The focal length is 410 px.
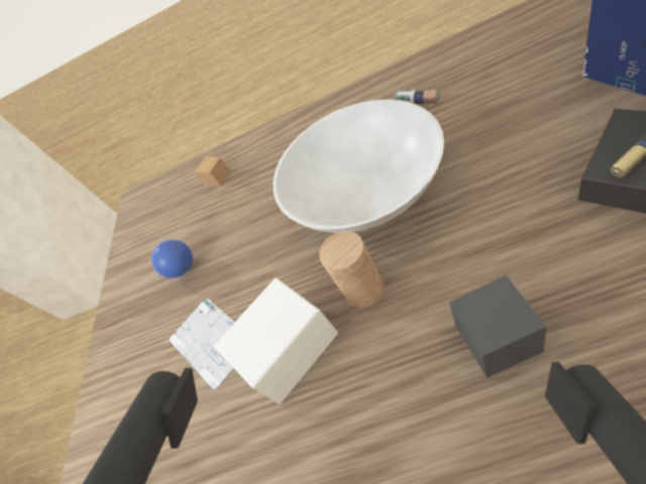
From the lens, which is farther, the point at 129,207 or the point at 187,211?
the point at 129,207

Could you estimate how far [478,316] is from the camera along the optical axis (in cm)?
26.3

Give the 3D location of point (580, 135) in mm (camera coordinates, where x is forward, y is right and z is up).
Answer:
(367, 233, 96)

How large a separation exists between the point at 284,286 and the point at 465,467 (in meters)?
0.178

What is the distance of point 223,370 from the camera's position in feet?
1.183

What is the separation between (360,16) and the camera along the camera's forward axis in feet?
8.183

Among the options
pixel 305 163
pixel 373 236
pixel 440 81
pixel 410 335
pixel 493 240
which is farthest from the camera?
pixel 440 81

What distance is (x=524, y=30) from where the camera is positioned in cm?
48.3

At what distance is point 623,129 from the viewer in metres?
0.322

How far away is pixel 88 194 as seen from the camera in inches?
79.99

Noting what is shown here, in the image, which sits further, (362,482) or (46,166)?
(46,166)

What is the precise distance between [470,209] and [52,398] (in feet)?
5.978

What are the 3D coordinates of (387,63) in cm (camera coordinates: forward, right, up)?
(209.0, 33.0, 92.3)

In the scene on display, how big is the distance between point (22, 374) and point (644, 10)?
7.277 ft

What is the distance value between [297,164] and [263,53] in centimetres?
256.1

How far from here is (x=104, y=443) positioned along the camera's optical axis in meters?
0.363

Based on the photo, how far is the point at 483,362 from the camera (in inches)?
10.10
